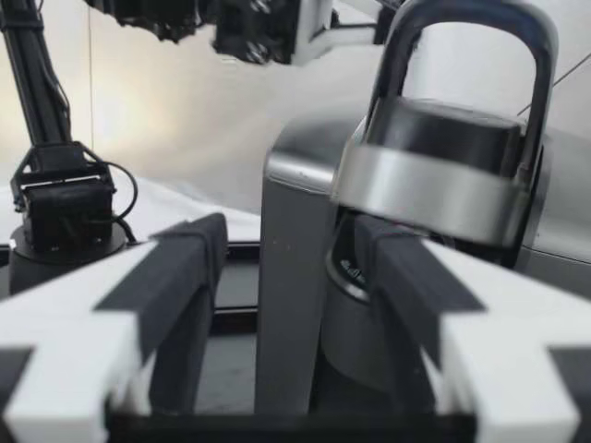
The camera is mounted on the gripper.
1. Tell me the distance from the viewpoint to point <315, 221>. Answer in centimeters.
The depth is 39.9 centimeters.
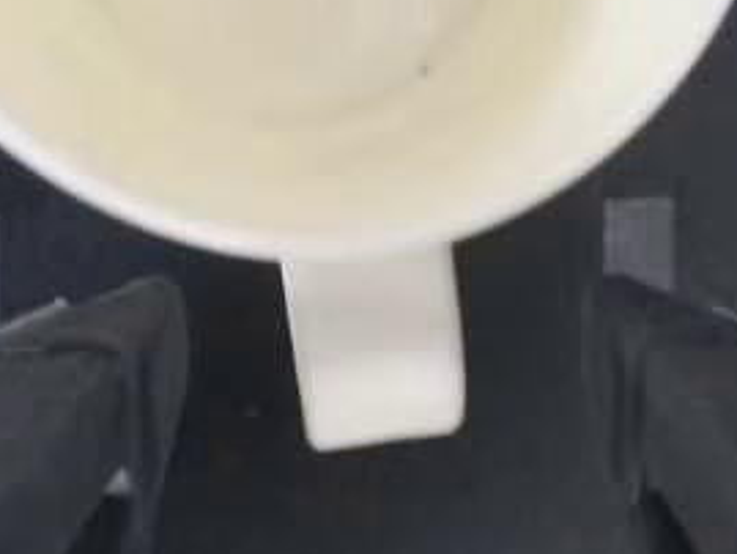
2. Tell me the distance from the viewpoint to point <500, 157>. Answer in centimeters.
The depth is 17.3 centimeters.
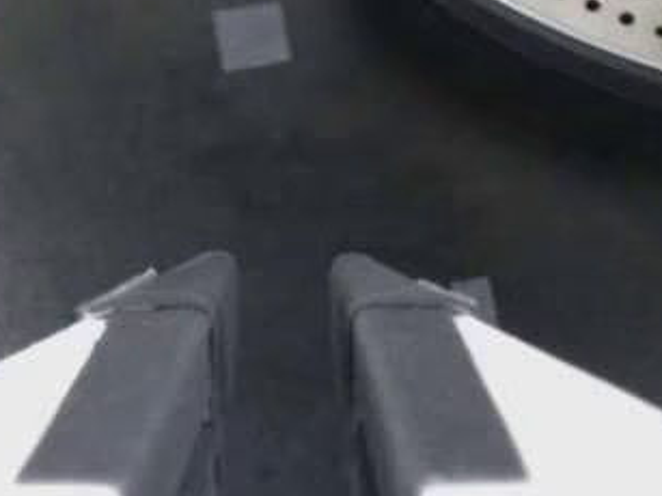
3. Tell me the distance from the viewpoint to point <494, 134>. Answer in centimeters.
The depth is 36.9 centimeters.
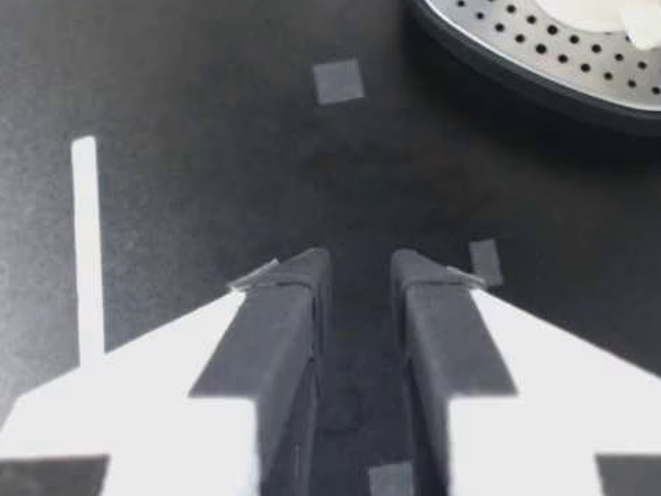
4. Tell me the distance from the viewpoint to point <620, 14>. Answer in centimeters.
The depth is 33.0 centimeters.
